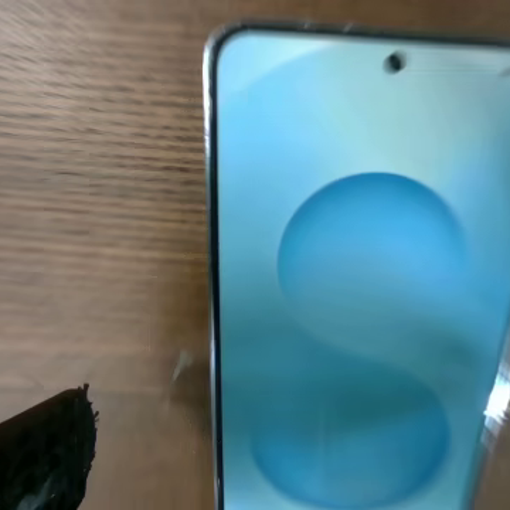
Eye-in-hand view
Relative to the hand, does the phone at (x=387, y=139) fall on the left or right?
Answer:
Right
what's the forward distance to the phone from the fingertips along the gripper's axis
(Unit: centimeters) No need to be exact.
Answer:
Around 2 centimetres
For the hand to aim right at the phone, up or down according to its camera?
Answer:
Up
